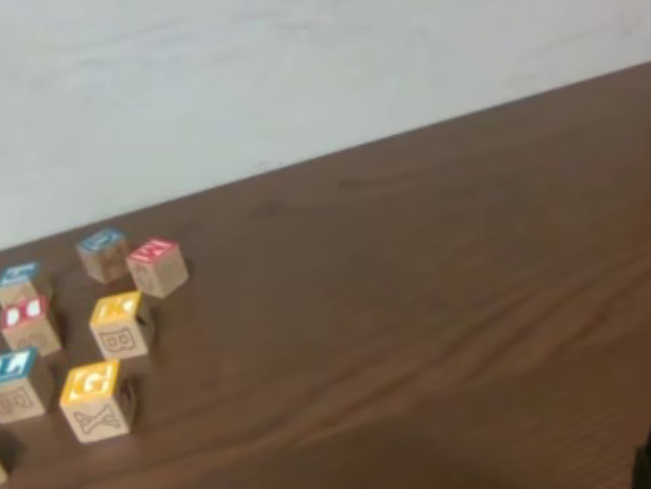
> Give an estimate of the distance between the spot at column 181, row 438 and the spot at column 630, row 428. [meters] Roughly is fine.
approx 0.22 meters
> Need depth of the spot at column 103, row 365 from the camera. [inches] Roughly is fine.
Approximately 14 inches.
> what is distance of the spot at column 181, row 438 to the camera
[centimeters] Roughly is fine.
Somewhere near 34 centimeters.
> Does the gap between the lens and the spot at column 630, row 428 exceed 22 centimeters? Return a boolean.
True
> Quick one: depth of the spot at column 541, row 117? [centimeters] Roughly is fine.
62 centimeters from the camera.
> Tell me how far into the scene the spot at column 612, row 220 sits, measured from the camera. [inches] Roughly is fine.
The depth is 18 inches.
